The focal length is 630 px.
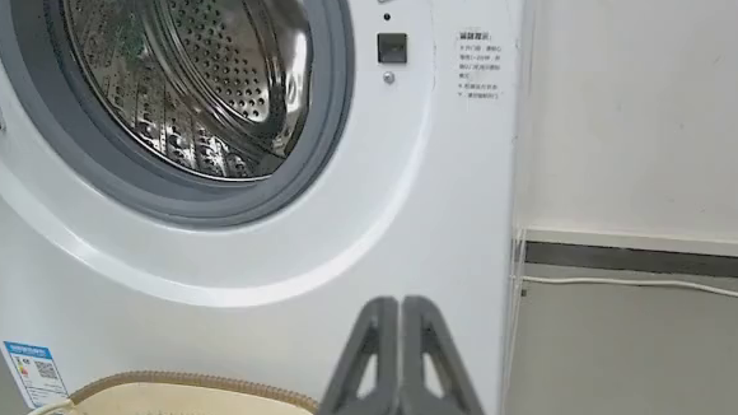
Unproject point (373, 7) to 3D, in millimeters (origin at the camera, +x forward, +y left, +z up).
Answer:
(479, -3, 147)

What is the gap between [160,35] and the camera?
2.602 ft

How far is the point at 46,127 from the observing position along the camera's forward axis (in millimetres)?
616

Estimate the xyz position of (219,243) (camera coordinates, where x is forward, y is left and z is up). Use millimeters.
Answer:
(613, 147, -35)

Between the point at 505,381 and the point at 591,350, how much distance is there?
0.368 meters

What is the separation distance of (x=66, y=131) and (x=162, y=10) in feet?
0.798

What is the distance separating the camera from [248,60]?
92.3 cm

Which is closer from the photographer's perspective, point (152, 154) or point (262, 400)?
point (262, 400)

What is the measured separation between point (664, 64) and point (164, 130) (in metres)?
0.698

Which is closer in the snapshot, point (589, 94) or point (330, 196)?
point (330, 196)

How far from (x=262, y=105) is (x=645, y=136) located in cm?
58.2

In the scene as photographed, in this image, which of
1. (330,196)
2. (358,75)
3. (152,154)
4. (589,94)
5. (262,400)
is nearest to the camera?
(358,75)

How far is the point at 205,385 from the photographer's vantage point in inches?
25.41

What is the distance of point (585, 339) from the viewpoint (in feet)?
2.993

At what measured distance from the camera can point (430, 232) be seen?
20.52 inches

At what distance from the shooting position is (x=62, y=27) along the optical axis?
640 millimetres

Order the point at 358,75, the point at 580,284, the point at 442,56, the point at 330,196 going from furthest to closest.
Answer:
the point at 580,284 → the point at 330,196 → the point at 358,75 → the point at 442,56

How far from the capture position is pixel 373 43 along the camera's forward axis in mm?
491

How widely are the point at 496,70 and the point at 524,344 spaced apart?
55.8 centimetres

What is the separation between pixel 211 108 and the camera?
3.021 feet

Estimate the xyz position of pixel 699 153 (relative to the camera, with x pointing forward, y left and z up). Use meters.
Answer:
(0.951, -0.502, 0.083)

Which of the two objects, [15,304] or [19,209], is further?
[15,304]

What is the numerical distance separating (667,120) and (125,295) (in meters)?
0.792
